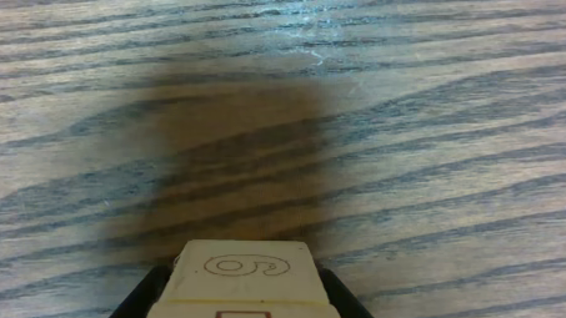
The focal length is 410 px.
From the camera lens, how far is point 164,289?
74 mm

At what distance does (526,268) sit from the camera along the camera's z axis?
107 millimetres

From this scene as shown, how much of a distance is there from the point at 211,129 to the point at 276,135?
0.051 feet

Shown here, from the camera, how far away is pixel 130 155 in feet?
0.311

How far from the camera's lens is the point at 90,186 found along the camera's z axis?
0.312ft

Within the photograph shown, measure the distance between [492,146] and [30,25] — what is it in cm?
11.4

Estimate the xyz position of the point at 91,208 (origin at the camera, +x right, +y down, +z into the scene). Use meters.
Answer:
(-0.047, 0.012, 0.096)

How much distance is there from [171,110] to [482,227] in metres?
0.081

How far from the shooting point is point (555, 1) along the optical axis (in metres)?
0.098

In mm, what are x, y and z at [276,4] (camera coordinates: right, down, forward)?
(-2, -36, 93)

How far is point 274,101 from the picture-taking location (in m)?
0.096

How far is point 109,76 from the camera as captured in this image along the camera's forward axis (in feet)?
0.301

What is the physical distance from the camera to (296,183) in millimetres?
99

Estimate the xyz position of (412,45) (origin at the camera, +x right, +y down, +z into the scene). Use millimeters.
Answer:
(30, -27, 97)

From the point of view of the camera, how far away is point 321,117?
97 millimetres

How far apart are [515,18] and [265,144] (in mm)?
66

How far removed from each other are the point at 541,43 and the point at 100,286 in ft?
0.400
